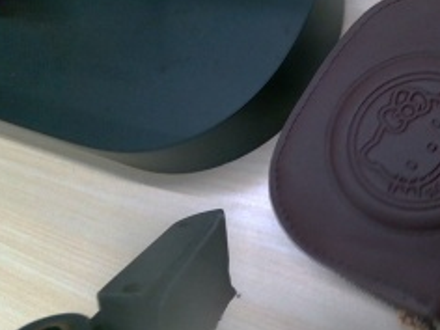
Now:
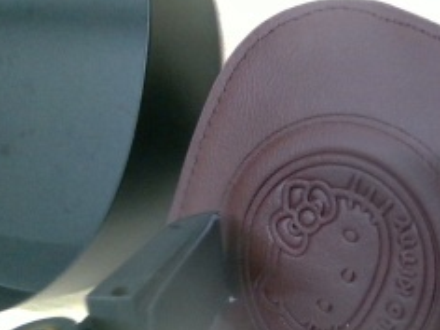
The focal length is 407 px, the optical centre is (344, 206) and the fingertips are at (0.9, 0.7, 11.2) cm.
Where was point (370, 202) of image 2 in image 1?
out of view
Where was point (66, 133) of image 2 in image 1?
[216, 62]
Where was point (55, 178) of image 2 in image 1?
[198, 90]
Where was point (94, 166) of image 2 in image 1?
[232, 87]
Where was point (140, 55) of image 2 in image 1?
[299, 21]
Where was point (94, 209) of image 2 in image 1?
[221, 114]
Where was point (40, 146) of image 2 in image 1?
[192, 69]
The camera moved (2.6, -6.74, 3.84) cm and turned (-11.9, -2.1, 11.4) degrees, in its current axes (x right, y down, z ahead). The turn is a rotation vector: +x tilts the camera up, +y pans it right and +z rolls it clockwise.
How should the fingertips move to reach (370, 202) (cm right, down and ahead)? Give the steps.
Same point in image 1: out of view, so can't triangulate
Depth by eye ~ 8.6 cm
Right of the camera = (x - centre x) * depth / focal length = (370 - 344) * 8.6 / 407 = 0.5 cm
Down from the camera = (y - centre y) * depth / focal length = (202 - 206) * 8.6 / 407 = -0.1 cm
From the fingertips = (right, down, depth) - fingertips = (0.5, -0.1, 8.6) - (0.9, 0.7, 11.2) = (-0.4, -0.8, -2.6) cm
If I closed now, would that point be between the fingertips? maybe
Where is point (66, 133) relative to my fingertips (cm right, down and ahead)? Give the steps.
Same point in image 1: (216, 62)
Lens distortion: small
Without the rotation = (216, 62) rotated by (11.9, 2.1, -11.4) degrees = (184, -8)
Disparity in y = -8 - 133 = -141 px
Pixels from centre = -8 - 206 = -214 px
Depth = (focal length * move down - pixels from centre * move ahead) / disparity = (407 * (-6.74) - (-214) * 3.84) / (-141) = (-2743.18 - (-821.76)) / (-141) = -1921.42 / (-141) = 13.6 cm
Right of the camera = (x - centre x) * depth / focal length = (66 - 344) * 13.6 / 407 = -9.3 cm
Down from the camera = (y - centre y) * depth / focal length = (133 - 206) * 13.6 / 407 = -2.4 cm
From the fingertips = (right, down, depth) - fingertips = (-9.3, -2.4, 13.6) - (0.9, 0.7, 11.2) = (-10.2, -3.1, 2.4) cm
If I closed now, would that point be between the fingertips? no
